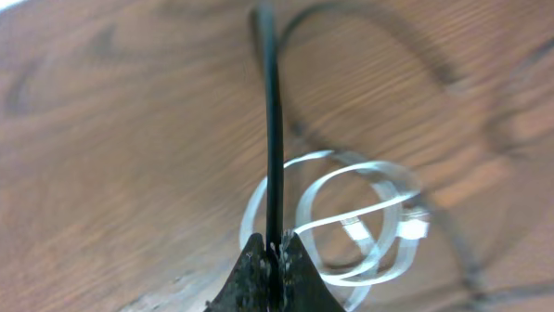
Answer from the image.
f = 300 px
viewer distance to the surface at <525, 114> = 0.28 m
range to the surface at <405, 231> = 0.27 m
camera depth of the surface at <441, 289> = 0.27 m
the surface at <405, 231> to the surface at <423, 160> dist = 0.07 m
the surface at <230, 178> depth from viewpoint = 0.27 m
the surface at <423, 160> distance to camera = 0.28 m
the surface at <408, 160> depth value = 0.28 m
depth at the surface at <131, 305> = 0.26 m
